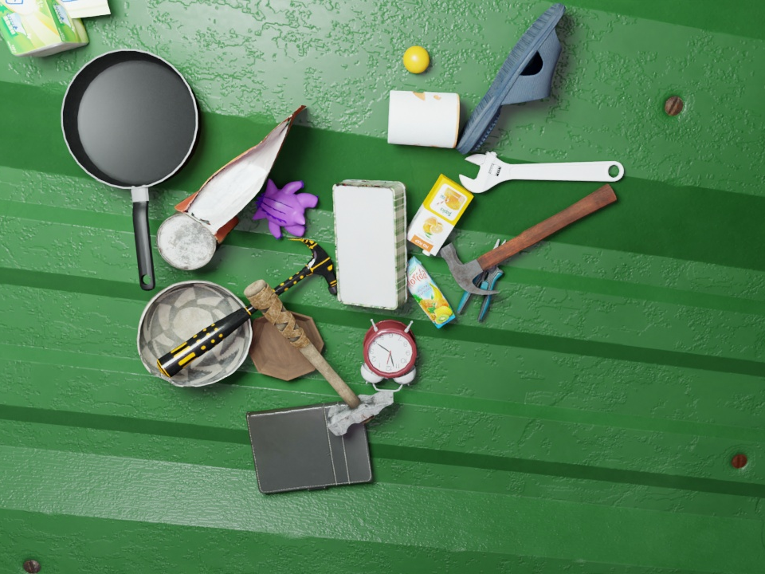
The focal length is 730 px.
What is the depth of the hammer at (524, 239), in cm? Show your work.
Opposite edges: (446, 264), (616, 200)
Actual size across the line of sight ~ 30.2 cm
Apparent size = sqrt((616 - 446)**2 + (264 - 200)**2) = 182 px
Distance from the camera = focal length * actual size / apparent size = 730 * 30.2 / 182 = 121.1 cm
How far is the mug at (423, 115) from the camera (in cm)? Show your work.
Opposite edges: (388, 120), (459, 120)
Actual size across the line of sight ~ 11.1 cm
Apparent size = 459 - 388 = 71 px
Distance from the camera = focal length * actual size / apparent size = 730 * 11.1 / 71 = 114.1 cm
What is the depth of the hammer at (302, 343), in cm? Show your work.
Opposite edges: (255, 280), (347, 430)
Actual size across the line of sight ~ 28.8 cm
Apparent size = sqrt((347 - 255)**2 + (430 - 280)**2) = 176 px
Distance from the camera = focal length * actual size / apparent size = 730 * 28.8 / 176 = 119.5 cm
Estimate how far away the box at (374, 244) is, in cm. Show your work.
Opposite edges: (369, 180), (370, 308)
Actual size across the line of sight ~ 20.8 cm
Apparent size = sqrt((370 - 369)**2 + (308 - 180)**2) = 128 px
Distance from the camera = focal length * actual size / apparent size = 730 * 20.8 / 128 = 118.6 cm
